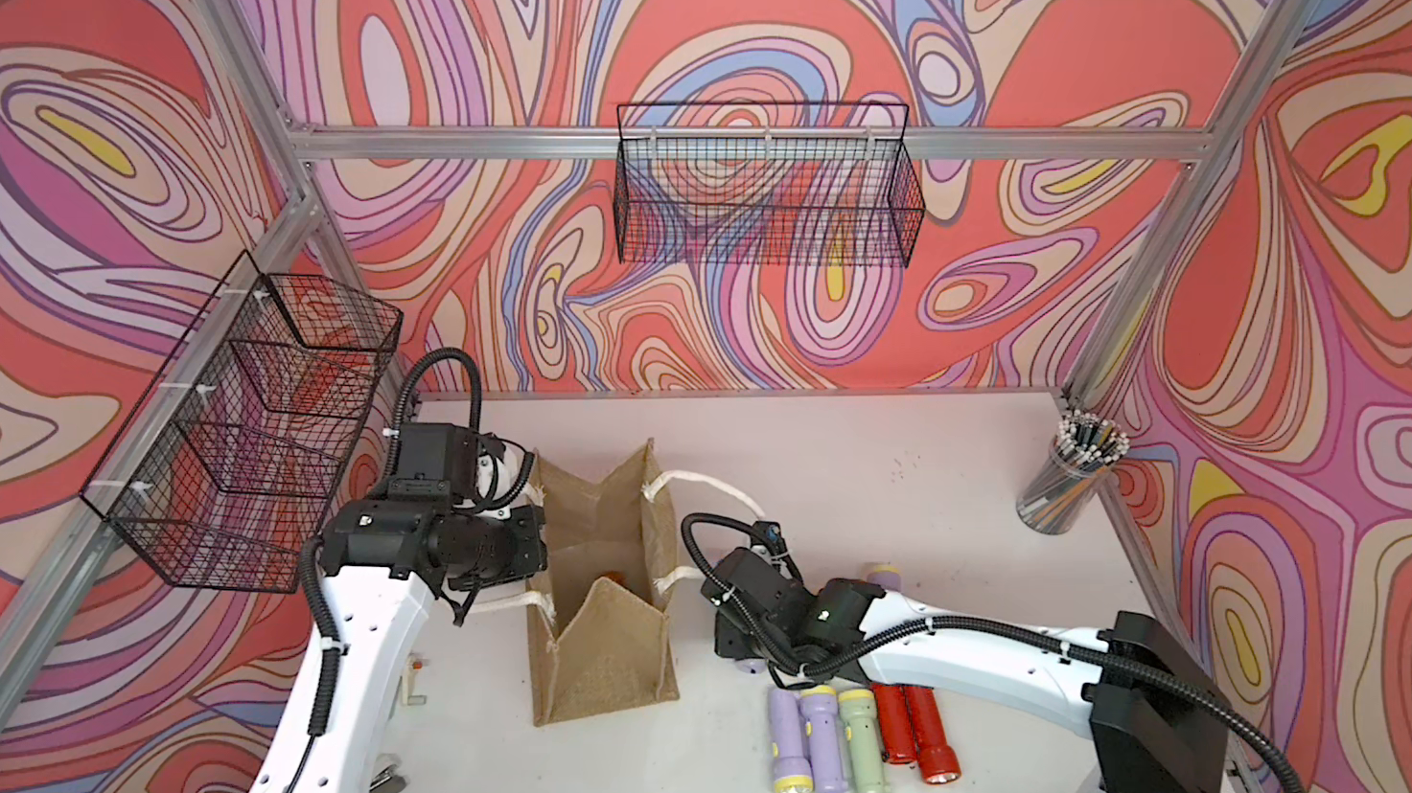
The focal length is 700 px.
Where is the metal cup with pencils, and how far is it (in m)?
(1084, 448), 0.920 m
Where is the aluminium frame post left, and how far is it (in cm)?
(316, 192), 94.6 cm
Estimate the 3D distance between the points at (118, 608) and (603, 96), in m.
0.770
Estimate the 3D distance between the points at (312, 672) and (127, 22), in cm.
68.7
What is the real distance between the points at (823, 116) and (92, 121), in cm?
77.2
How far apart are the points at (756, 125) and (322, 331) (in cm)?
66.7
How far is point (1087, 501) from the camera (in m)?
1.000
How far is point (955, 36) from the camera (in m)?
0.844
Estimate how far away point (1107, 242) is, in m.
1.045
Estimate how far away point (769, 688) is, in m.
0.885
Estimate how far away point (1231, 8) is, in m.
0.811
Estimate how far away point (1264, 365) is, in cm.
84.1
